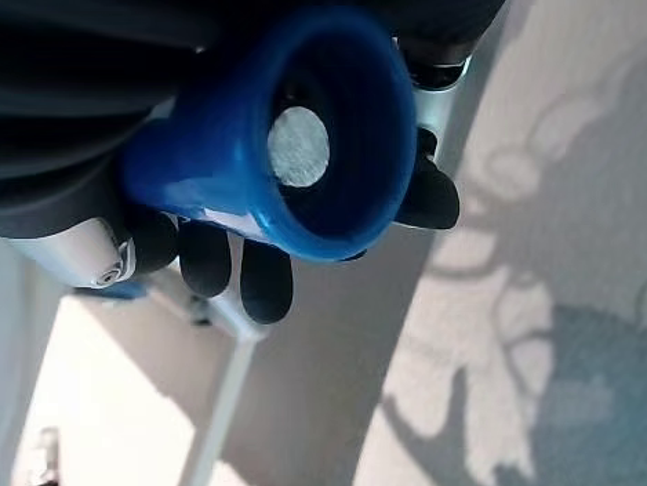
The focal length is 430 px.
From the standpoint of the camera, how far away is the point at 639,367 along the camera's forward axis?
0.39m

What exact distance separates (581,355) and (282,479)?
14.23 inches

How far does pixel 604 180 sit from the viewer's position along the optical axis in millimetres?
410

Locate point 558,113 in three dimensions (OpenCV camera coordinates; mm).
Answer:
(214, -118, 435)

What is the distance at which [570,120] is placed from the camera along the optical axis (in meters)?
0.43

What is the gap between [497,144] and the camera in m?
0.46

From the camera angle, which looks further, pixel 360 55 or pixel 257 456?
pixel 257 456

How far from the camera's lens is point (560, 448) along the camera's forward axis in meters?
0.40

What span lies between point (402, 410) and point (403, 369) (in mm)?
44

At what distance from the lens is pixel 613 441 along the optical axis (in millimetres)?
389

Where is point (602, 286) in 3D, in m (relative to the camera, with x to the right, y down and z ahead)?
(0.240, 0.039, 0.403)

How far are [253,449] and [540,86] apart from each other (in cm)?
52.6

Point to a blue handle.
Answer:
(275, 145)

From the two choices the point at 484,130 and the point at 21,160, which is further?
the point at 484,130

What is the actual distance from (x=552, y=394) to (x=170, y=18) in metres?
0.45

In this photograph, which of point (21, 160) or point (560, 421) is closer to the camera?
point (21, 160)

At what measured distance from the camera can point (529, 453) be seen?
16.29 inches

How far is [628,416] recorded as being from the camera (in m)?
0.39
